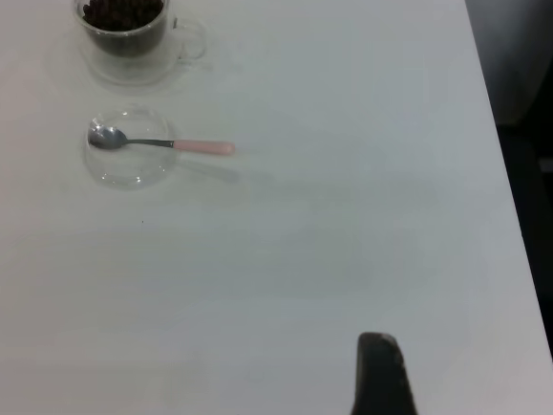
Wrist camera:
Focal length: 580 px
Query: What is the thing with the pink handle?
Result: a spoon
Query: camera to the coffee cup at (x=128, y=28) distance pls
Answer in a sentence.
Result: I'd estimate 0.541 m.
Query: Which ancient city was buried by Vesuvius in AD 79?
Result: Pompeii was buried by the eruption of Vesuvius in AD 79.
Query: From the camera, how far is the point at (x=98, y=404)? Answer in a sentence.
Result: The camera is 0.436 m from the point at (x=98, y=404).
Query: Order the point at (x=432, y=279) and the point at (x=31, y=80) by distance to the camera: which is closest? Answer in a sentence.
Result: The point at (x=432, y=279) is nearer.
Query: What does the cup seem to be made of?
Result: It seems to be made of clear glass.
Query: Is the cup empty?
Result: No, it has dark brown contents in it.
